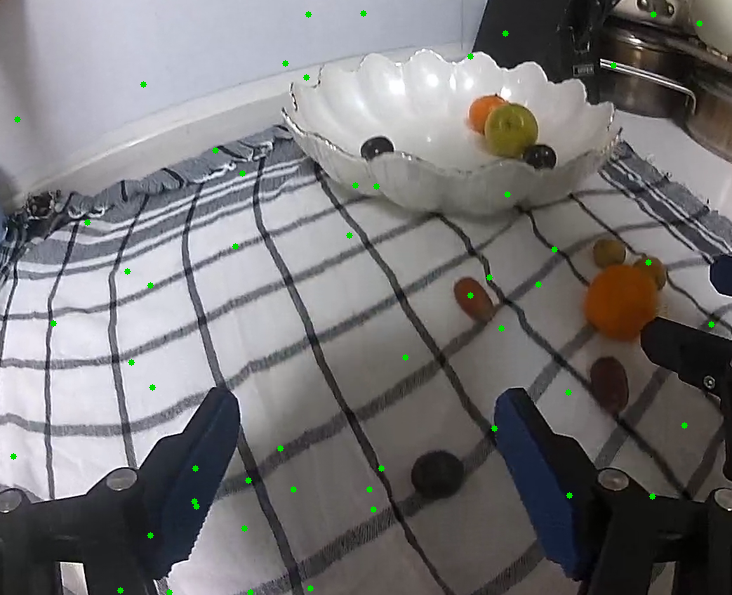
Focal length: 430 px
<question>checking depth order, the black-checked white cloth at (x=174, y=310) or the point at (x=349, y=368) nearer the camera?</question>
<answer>point at (x=349, y=368)</answer>
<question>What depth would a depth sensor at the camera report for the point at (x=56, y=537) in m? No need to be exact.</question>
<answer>0.06</answer>
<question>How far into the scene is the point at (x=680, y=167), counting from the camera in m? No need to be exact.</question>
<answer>0.37</answer>
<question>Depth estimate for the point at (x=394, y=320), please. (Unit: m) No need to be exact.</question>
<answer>0.25</answer>
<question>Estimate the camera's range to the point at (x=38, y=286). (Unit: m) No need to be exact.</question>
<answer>0.30</answer>
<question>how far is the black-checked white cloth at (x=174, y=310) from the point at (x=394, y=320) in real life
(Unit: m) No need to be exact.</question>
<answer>0.14</answer>
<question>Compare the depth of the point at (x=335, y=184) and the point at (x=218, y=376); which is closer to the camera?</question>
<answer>point at (x=218, y=376)</answer>
